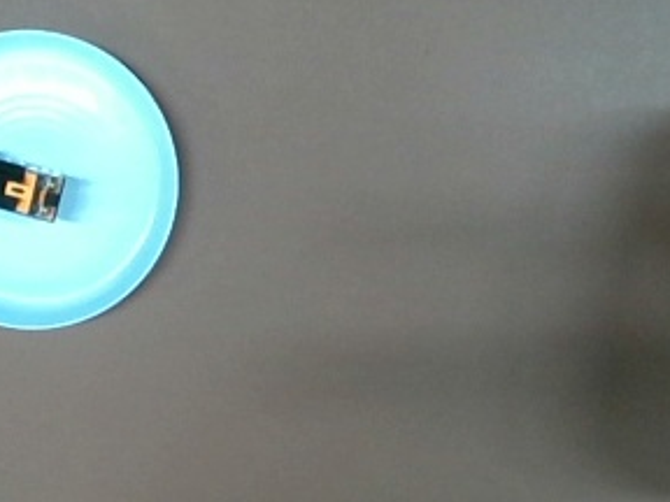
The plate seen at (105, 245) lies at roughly 56.1 centimetres from the camera.
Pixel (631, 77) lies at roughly 60.0 centimetres from the camera.
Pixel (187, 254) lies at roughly 57.5 centimetres from the camera.
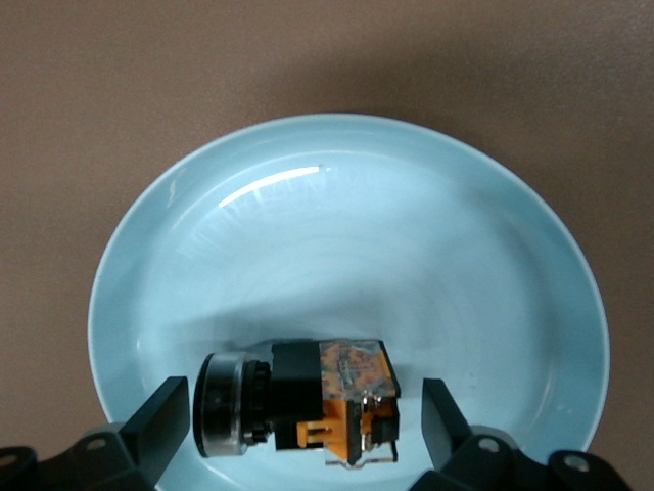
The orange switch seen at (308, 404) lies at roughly 12.7 centimetres from the camera.
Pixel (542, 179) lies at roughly 13.4 centimetres from the camera.
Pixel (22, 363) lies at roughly 17.9 centimetres from the camera.
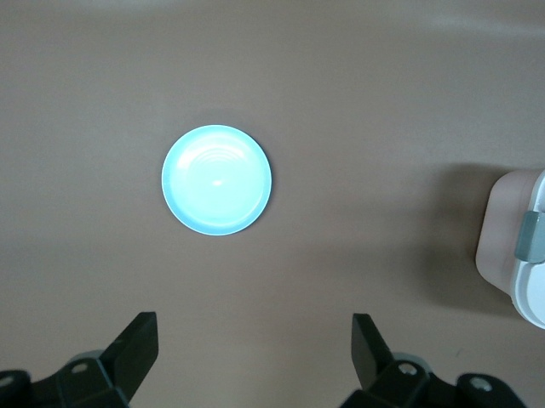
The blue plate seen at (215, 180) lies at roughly 56.4 centimetres from the camera.
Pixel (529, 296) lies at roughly 42.1 centimetres from the camera.
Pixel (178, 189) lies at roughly 56.7 centimetres from the camera.
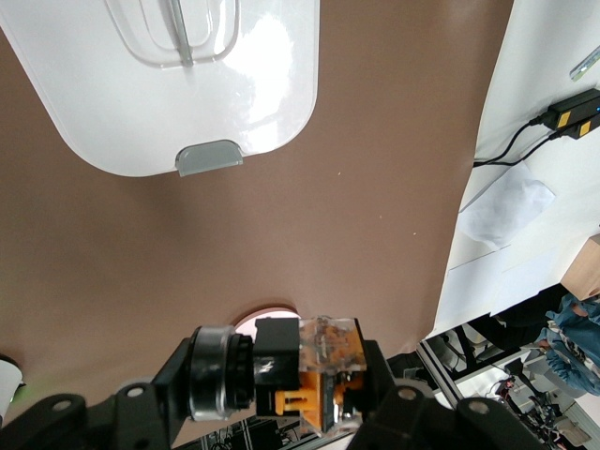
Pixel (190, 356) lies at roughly 13.8 centimetres from the camera.
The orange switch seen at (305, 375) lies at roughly 12.3 centimetres from the camera.
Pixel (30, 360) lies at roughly 66.2 centimetres from the camera.
